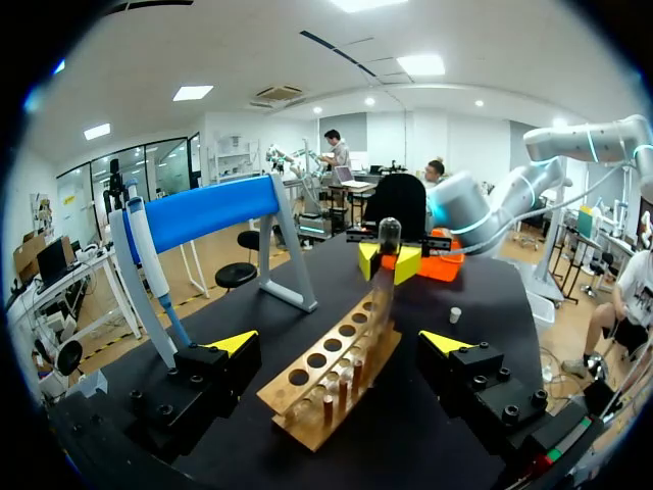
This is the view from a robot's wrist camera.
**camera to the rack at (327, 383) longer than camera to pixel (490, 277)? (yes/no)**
no

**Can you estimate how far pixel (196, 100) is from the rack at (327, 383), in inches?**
177.9 inches

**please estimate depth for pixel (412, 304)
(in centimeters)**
44.3 centimeters

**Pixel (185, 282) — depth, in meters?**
1.964 meters

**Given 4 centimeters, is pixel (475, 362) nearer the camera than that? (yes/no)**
no

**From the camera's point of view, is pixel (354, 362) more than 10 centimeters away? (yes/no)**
yes

